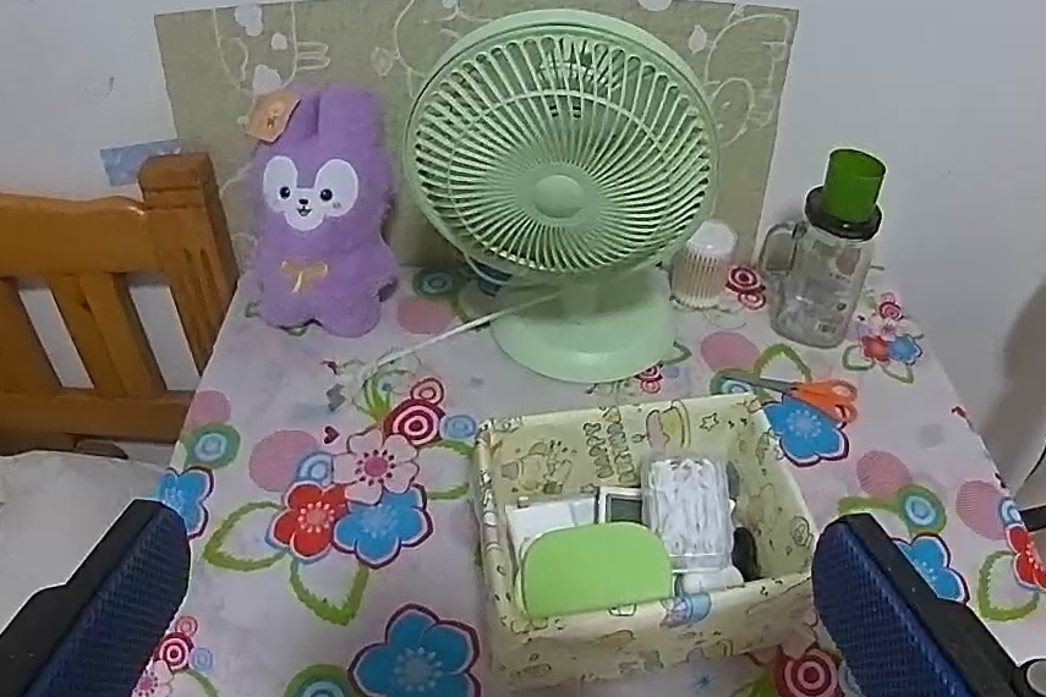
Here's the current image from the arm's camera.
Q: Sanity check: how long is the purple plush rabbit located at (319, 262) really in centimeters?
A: about 22 cm
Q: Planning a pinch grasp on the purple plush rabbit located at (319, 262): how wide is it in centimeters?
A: about 12 cm
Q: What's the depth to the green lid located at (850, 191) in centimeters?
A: about 59 cm
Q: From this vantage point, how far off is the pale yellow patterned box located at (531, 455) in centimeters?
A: about 50 cm
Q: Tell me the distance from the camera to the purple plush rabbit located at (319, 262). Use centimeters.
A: about 66 cm
